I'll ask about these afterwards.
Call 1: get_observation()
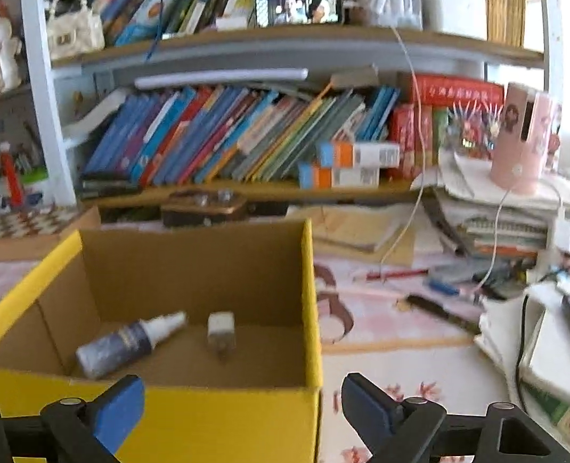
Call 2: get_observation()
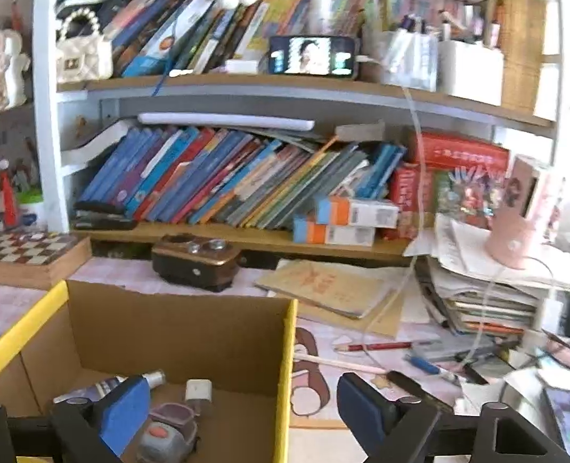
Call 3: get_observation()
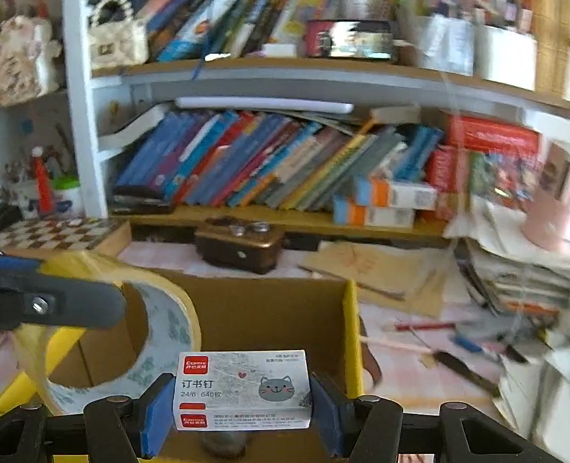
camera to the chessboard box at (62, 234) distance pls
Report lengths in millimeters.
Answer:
634mm.
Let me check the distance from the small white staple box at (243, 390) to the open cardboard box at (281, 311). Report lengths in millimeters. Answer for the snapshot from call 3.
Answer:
249mm.
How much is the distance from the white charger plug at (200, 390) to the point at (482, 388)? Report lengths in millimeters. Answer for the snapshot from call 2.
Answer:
306mm.
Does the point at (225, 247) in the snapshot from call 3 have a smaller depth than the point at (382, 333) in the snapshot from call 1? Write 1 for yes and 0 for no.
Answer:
0
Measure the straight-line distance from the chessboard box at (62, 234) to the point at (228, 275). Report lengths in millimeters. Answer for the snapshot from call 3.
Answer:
316mm.
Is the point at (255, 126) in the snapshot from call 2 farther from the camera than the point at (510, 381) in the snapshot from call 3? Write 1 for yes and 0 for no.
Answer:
1
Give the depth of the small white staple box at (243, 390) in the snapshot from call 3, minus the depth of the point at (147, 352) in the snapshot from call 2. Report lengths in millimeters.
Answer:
-246mm.
